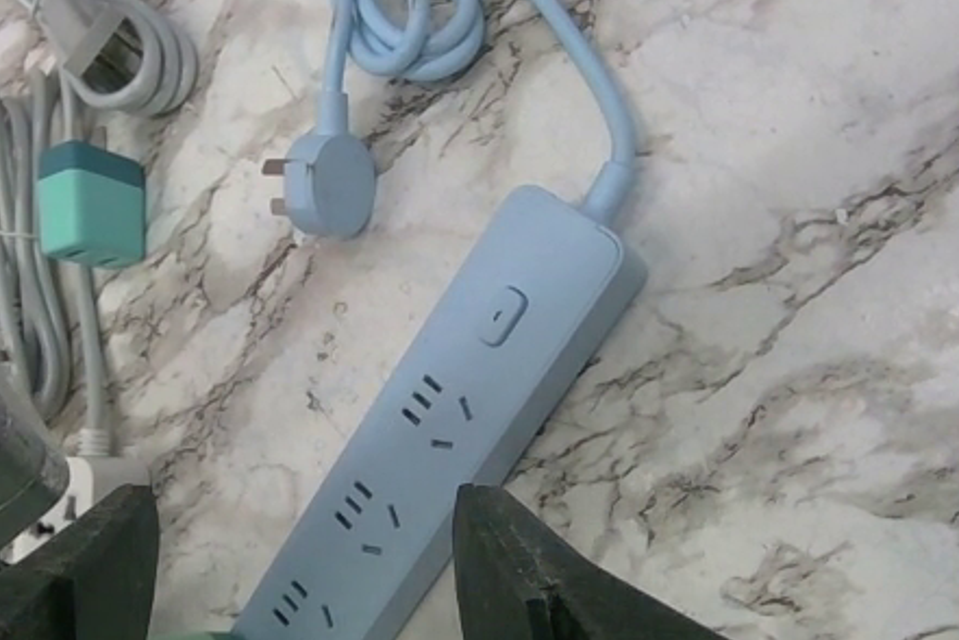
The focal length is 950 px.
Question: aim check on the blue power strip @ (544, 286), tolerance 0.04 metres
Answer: no

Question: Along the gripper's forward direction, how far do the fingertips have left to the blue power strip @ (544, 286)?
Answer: The blue power strip @ (544, 286) is 0.120 metres ahead.

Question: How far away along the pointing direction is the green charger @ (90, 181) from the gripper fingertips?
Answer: 0.237 metres from the fingertips.

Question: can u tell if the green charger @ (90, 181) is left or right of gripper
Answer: I'm going with left.

